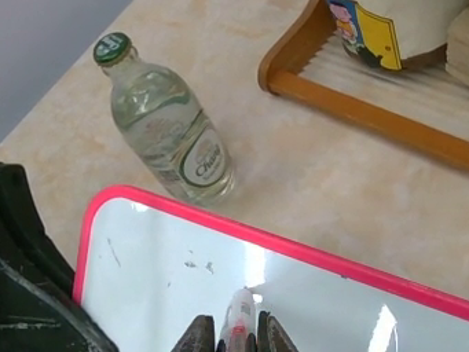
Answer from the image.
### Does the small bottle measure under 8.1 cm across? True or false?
True.

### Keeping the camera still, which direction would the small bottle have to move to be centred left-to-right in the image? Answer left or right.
Right.

